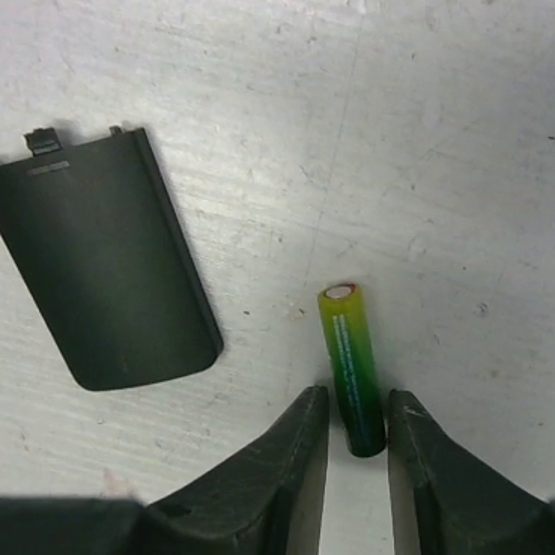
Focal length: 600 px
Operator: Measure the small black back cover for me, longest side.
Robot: 6.0 cm
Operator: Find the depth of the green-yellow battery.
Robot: 13.0 cm
